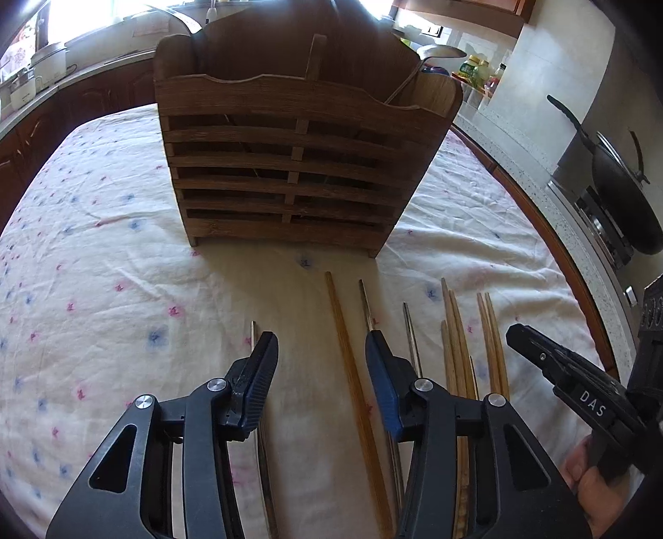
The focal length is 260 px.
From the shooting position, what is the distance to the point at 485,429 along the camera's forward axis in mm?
56

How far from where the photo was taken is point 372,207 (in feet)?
0.511

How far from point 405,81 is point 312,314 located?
0.161 metres

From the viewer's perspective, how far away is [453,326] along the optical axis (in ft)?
0.550

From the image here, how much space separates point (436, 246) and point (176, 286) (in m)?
0.213

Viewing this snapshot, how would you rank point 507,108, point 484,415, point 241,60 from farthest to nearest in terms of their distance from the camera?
point 507,108 > point 241,60 > point 484,415

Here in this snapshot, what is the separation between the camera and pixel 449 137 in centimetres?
43.0

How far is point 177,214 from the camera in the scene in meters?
0.177

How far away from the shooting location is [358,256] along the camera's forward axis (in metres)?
0.189

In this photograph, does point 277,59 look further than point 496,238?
No

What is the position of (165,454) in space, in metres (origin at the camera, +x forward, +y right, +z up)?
(0.056, -0.050, -0.059)

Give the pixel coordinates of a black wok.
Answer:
(622, 187)

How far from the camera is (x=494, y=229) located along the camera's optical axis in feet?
0.866

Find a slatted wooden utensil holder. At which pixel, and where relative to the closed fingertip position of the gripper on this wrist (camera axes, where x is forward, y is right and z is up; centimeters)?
[286, 166], offset (-0.7, -1.6, 8.9)

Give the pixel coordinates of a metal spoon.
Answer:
[439,52]

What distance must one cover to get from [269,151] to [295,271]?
80 mm

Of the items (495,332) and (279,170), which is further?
(495,332)

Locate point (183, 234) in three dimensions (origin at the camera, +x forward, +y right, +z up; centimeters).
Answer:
(16.8, -9.9, 2.8)

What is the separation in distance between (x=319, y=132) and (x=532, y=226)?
1.349 feet

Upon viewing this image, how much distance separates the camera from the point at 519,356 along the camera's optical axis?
0.165 meters
